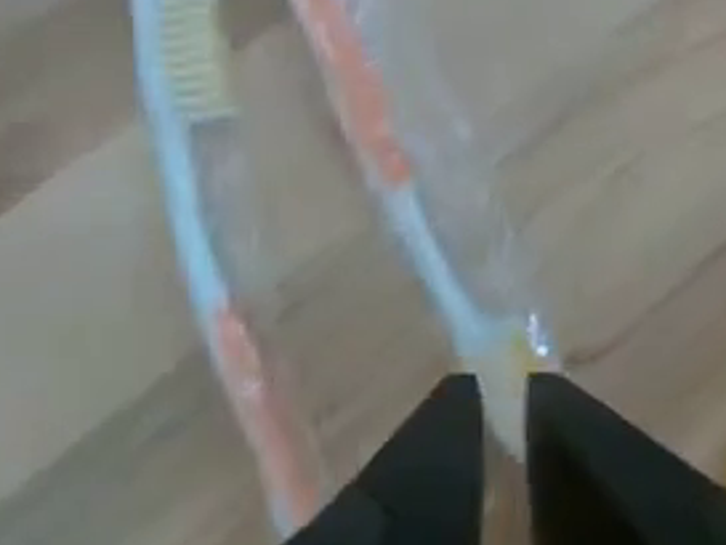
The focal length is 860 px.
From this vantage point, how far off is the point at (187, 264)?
Estimated at 173 mm.
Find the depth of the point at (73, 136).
The point at (73, 136) sits about 169 mm away.
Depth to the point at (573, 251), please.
Close to 185 mm.
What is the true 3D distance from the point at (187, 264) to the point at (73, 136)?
Somewhere around 32 mm.
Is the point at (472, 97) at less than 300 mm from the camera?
yes
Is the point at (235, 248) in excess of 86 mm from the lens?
yes
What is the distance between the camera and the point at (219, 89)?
It's 173 mm away.
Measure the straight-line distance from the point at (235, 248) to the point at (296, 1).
Roughly 52 mm in a straight line.
